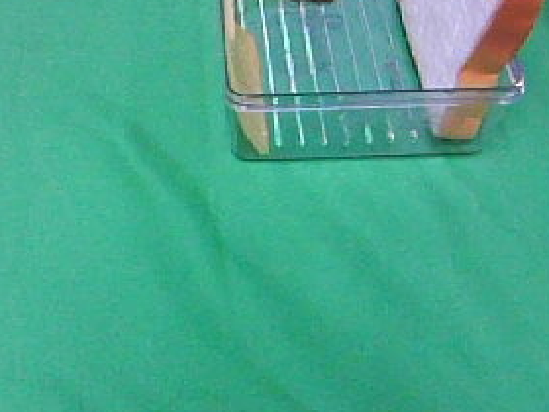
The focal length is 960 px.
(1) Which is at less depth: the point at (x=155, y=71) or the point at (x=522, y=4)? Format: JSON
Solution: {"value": "point at (x=522, y=4)"}
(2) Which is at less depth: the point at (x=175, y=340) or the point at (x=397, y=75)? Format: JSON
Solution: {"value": "point at (x=175, y=340)"}
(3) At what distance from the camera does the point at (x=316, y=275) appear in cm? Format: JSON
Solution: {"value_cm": 42.8}
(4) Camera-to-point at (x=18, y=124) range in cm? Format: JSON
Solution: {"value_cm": 46.6}
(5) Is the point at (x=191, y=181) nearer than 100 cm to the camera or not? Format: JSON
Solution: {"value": true}
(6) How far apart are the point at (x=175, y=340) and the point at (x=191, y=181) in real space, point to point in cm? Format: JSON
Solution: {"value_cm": 8.3}
